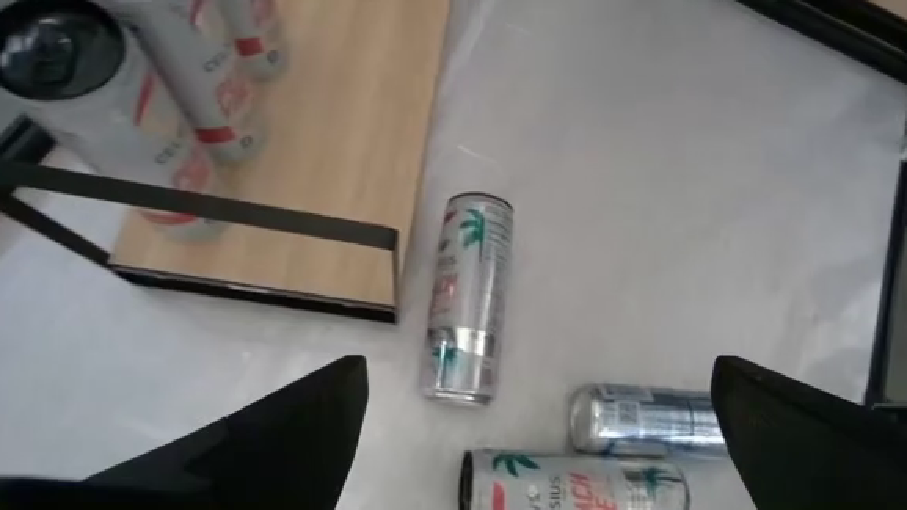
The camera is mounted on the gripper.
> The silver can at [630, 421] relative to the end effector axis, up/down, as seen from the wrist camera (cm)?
down 16.1 cm
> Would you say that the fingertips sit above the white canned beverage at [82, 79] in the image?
no
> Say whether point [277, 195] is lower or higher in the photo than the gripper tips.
higher
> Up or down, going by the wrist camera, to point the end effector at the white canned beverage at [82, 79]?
up
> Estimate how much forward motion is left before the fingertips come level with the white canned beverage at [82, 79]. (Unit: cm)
roughly 13.5 cm
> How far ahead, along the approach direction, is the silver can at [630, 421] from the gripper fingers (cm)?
roughly 21.5 cm
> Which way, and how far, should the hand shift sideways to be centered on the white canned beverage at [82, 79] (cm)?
left 18.5 cm
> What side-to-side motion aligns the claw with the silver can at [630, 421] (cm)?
right 9.1 cm
